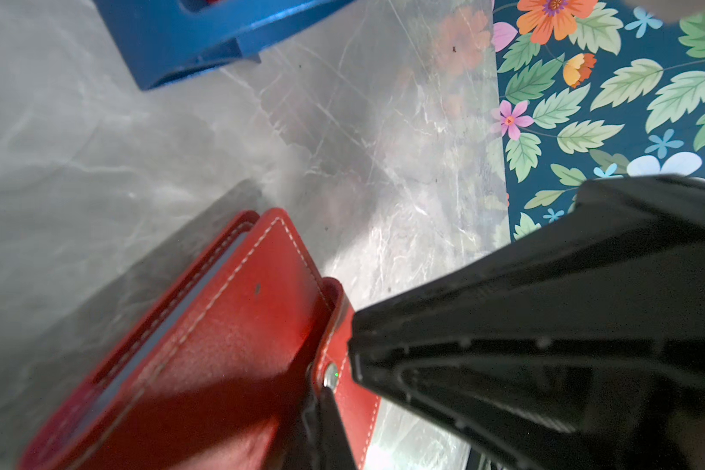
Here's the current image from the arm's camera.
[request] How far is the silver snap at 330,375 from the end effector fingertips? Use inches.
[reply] About 0.3 inches from the silver snap at 330,375.
